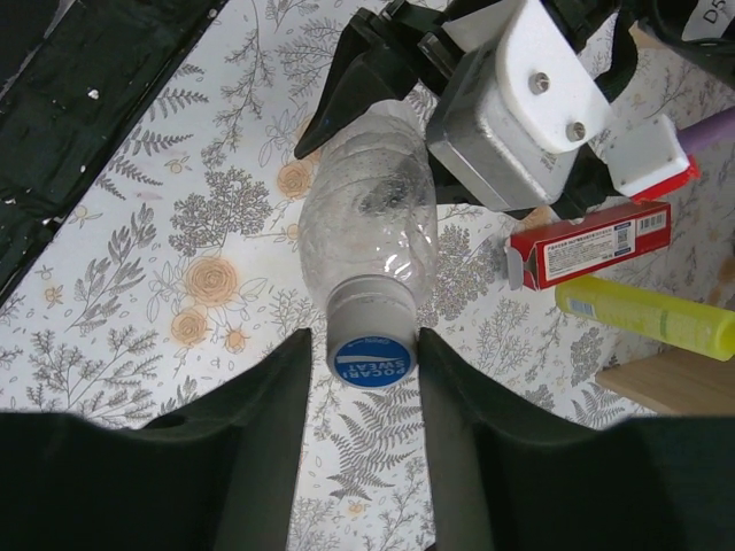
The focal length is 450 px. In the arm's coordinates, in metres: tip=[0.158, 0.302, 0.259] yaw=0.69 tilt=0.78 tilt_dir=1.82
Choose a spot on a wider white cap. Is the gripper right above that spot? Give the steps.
Wider white cap: at (371, 309)
Going straight down, the gripper lands at: (363, 338)
Offset right in the image ≈ 0.000 m
Offset up in the image ≈ 0.011 m
Image right, in the arm's axes = (cos(yaw), sin(yaw)) = (cos(0.69), sin(0.69)) = (0.771, 0.637)
Image up, in the arm's axes = (-sin(yaw), cos(yaw)) = (-0.637, 0.771)
Move = offset right * image right + offset up * image up = 0.000 * (0.771, 0.637) + 0.011 * (-0.637, 0.771) = (-0.007, 0.008) m
New position = tip + move = (0.158, 0.302) + (-0.007, 0.008) = (0.151, 0.310) m
Distance to move = sqrt((-0.007)^2 + 0.008^2) = 0.011 m
Lined up (within 0.02 m)? 0.011 < 0.02, so yes
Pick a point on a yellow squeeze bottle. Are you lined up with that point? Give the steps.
Yellow squeeze bottle: at (697, 327)
Going straight down, the gripper lands at: (363, 338)
Offset right in the image ≈ 0.329 m
Offset up in the image ≈ -0.057 m, after correcting for the viewing angle (in raw pixels, the point is above the landing spot)
Image right, in the arm's axes = (cos(yaw), sin(yaw)) = (cos(0.69), sin(0.69)) = (0.771, 0.637)
Image up, in the arm's axes = (-sin(yaw), cos(yaw)) = (-0.637, 0.771)
Move = offset right * image right + offset up * image up = 0.329 * (0.771, 0.637) + (-0.057) * (-0.637, 0.771) = (0.290, 0.166) m
New position = tip + move = (0.158, 0.302) + (0.290, 0.166) = (0.448, 0.468) m
Distance to move = sqrt(0.290^2 + 0.166^2) = 0.334 m
Lined up (within 0.02 m)? 0.334 >= 0.02, so no
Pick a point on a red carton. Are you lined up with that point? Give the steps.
Red carton: at (549, 255)
Going straight down, the gripper lands at: (363, 338)
Offset right in the image ≈ 0.277 m
Offset up in the image ≈ -0.008 m, after correcting for the viewing angle (in raw pixels, the point is above the landing spot)
Image right, in the arm's axes = (cos(yaw), sin(yaw)) = (cos(0.69), sin(0.69)) = (0.771, 0.637)
Image up, in the arm's axes = (-sin(yaw), cos(yaw)) = (-0.637, 0.771)
Move = offset right * image right + offset up * image up = 0.277 * (0.771, 0.637) + (-0.008) * (-0.637, 0.771) = (0.219, 0.170) m
New position = tip + move = (0.158, 0.302) + (0.219, 0.170) = (0.377, 0.472) m
Distance to move = sqrt(0.219^2 + 0.170^2) = 0.277 m
Lined up (within 0.02 m)? 0.277 >= 0.02, so no
